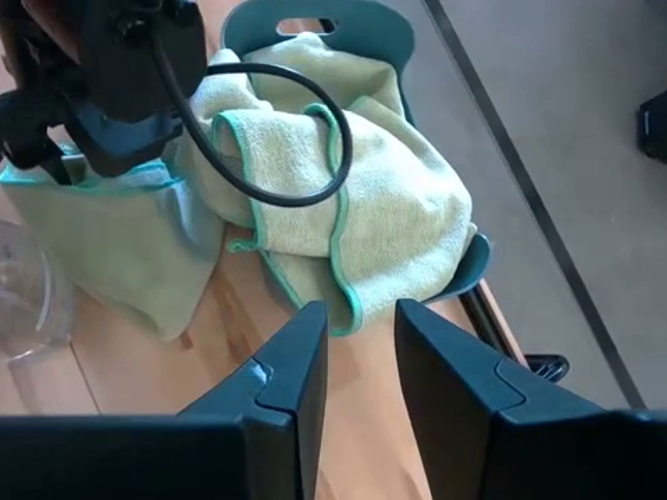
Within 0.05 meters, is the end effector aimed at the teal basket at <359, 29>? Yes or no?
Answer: No.
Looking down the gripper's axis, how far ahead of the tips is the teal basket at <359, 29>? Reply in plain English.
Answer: About 0.376 meters.
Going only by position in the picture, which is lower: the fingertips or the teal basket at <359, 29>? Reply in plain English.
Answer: The fingertips are lower in the picture.
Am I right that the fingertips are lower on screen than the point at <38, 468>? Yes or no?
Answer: No.
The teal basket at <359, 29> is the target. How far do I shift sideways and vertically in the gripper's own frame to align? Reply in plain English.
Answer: The gripper should go 0.017 meters right and 0.099 meters up.
